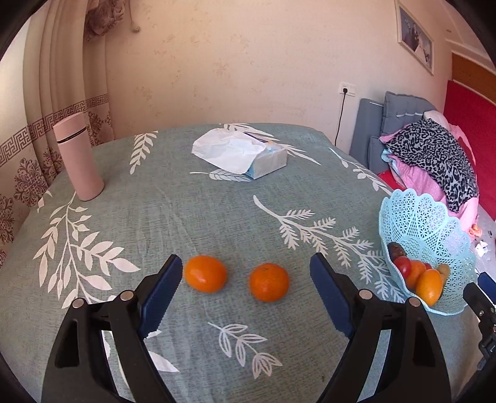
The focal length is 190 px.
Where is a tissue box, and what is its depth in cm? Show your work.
Position in the image: (272, 158)
Edges: (263, 175), (274, 143)
Span in the image = sqrt((274 - 263)^2 + (175 - 143)^2) = 34 px
Real span ≈ 6.3 cm
Depth = focal length * real span / span in the image = 190 * 6.3 / 34 = 35.2 cm
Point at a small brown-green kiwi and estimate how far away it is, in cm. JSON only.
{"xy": [395, 249], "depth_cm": 18.5}
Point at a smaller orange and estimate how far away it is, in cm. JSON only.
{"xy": [269, 280], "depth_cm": 16.1}
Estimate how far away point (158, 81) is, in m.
0.76
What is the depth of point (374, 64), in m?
0.97
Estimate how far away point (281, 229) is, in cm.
24.8
